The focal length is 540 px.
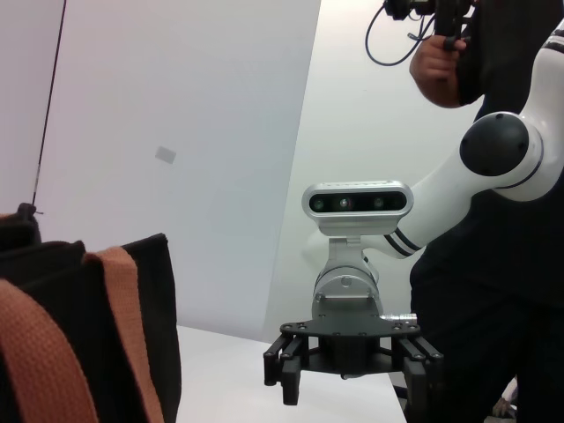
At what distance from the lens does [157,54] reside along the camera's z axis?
86.4cm

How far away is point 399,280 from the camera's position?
1.803 m

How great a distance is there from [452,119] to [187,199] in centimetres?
113.6

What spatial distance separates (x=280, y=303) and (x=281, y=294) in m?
0.031

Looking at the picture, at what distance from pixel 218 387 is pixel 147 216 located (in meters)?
0.331

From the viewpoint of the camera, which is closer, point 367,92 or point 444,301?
point 444,301

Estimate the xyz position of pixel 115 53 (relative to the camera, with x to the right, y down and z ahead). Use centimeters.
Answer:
(-25.7, -25.7, 86.7)

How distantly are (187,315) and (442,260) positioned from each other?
1.501ft

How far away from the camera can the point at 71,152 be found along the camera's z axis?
0.886 m

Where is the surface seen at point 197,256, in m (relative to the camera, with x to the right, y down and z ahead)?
(-0.130, 0.072, 0.890)

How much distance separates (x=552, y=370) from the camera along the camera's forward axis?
0.888m

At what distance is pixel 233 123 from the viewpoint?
871 millimetres

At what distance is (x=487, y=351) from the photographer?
0.929m

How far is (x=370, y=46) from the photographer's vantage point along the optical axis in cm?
171.2

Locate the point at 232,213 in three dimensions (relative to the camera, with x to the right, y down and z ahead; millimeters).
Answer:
(-73, 0, 884)

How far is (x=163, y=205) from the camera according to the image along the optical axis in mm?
885

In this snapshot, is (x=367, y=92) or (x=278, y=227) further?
(x=367, y=92)

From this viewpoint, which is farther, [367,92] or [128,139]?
[367,92]

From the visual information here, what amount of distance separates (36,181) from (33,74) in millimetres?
173

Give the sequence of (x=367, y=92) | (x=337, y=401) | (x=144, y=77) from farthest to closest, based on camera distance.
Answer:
(x=367, y=92) > (x=144, y=77) > (x=337, y=401)

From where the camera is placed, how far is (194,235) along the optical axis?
0.888m

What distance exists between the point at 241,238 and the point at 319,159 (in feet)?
2.989

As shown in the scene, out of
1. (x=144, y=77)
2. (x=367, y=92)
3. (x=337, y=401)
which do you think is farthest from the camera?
(x=367, y=92)
